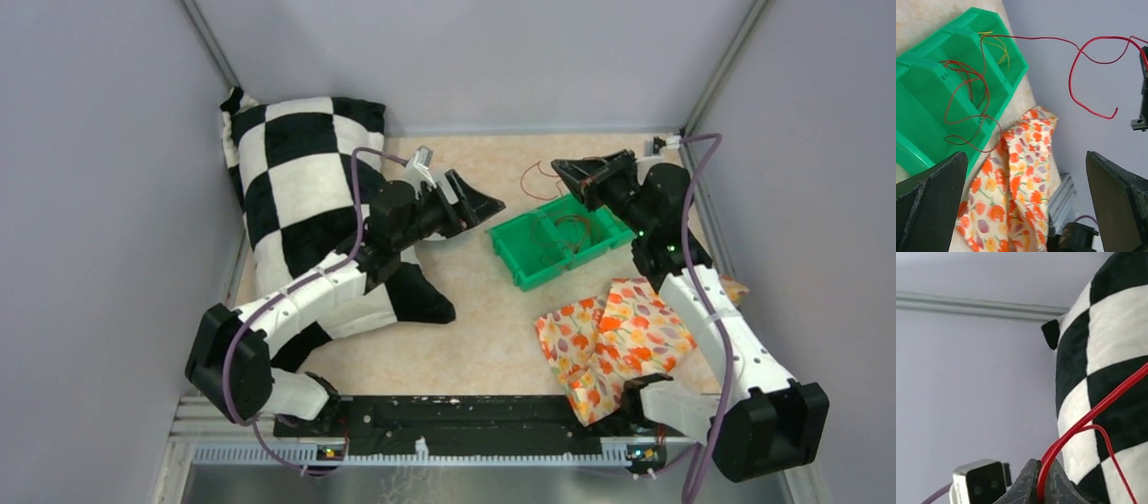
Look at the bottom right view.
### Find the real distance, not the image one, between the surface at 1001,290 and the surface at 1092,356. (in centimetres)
34.6 cm

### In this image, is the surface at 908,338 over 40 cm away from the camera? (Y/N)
Y

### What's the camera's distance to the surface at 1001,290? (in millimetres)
895 mm

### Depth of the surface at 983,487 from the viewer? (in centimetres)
34.4 cm

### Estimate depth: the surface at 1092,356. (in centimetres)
63.2 cm

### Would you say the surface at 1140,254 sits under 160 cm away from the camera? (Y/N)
Y

